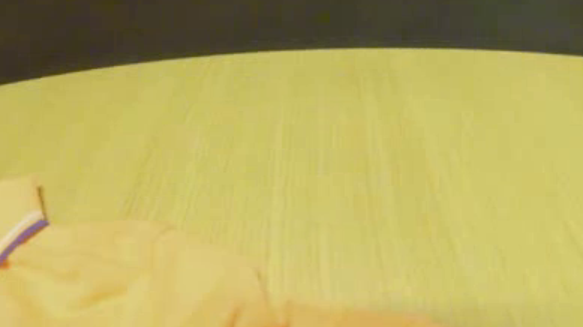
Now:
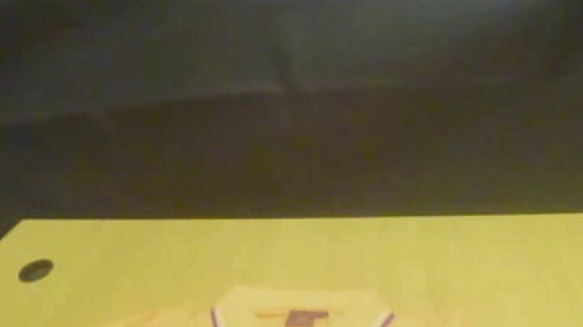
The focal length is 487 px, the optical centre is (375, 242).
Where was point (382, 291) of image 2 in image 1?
[37, 180]
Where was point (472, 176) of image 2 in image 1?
out of view
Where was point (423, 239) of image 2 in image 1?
[152, 90]
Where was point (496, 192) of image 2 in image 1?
[301, 17]
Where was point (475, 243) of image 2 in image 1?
[237, 91]
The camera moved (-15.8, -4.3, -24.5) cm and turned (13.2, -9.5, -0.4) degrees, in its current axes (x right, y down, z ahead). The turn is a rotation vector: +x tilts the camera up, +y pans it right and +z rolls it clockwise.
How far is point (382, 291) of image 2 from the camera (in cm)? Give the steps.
In image 1: (37, 180)
Lens distortion: too large to triangulate
Depth by eye ≈ 50.0 cm
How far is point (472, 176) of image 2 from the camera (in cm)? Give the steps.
In image 1: out of view, so can't triangulate
Depth by eye ≈ 62.0 cm
